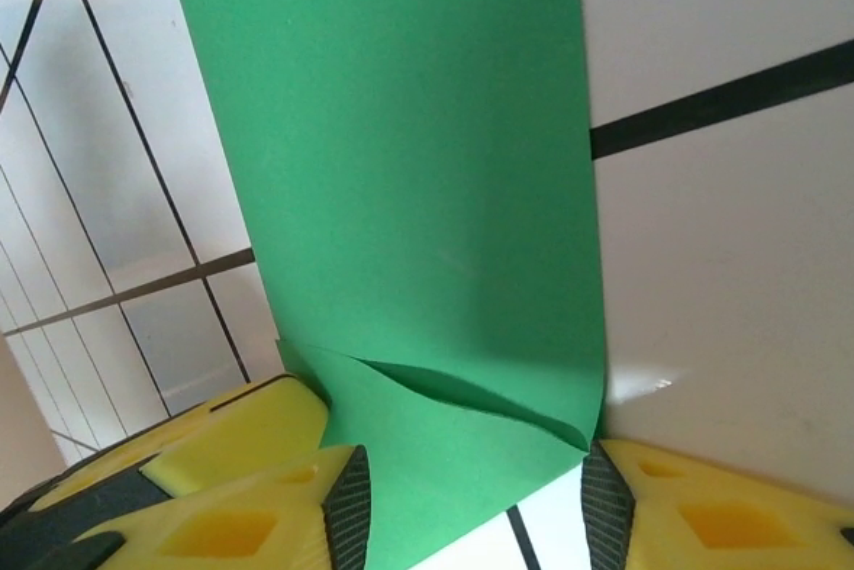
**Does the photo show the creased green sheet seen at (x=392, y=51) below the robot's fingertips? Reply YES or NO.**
NO

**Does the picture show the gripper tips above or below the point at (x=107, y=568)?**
above

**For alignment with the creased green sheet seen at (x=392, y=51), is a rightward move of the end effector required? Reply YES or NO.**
NO

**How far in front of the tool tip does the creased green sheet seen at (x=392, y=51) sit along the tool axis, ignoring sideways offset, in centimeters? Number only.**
3.0

